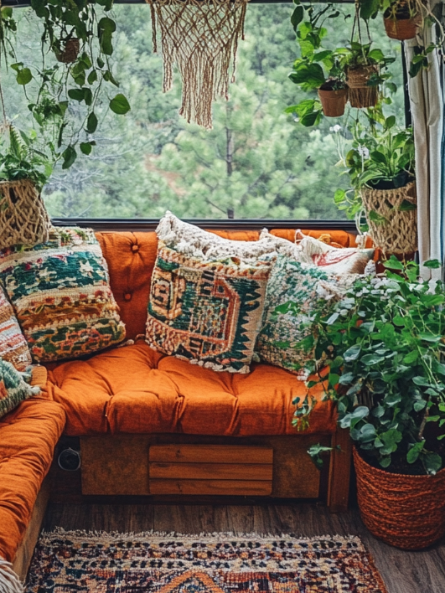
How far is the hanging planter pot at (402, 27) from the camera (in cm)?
276.2
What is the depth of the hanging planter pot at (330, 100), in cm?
295.5
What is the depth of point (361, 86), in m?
2.887
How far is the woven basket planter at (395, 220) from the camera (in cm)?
312.7
